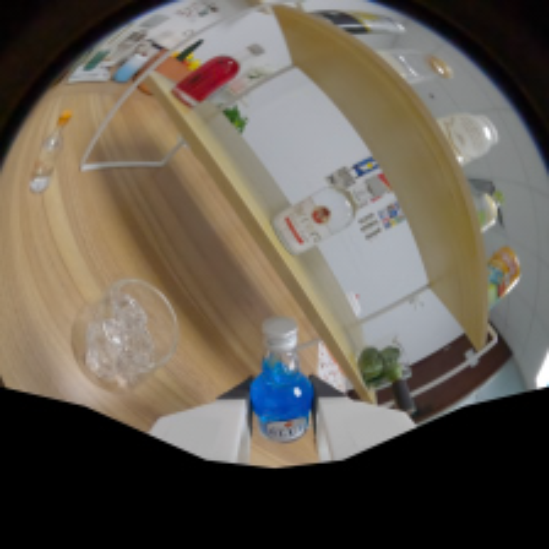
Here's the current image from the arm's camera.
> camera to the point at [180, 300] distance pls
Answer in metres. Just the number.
0.257
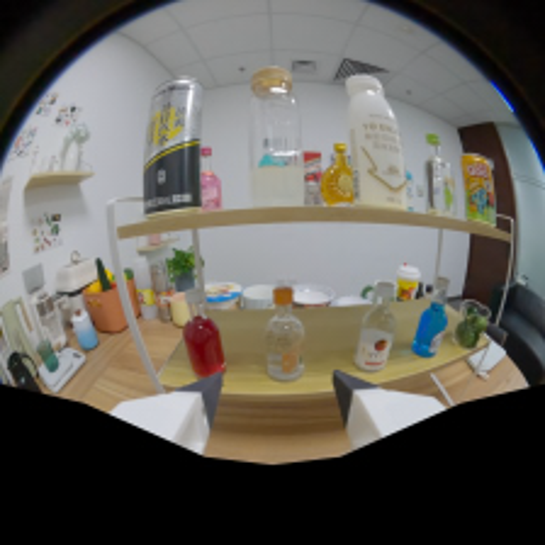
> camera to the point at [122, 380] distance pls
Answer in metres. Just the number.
0.354
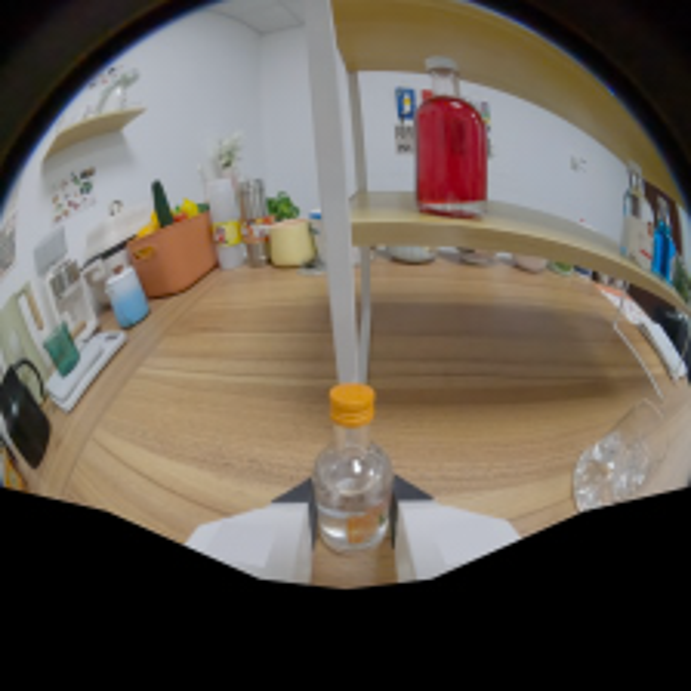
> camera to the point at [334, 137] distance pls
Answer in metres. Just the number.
0.080
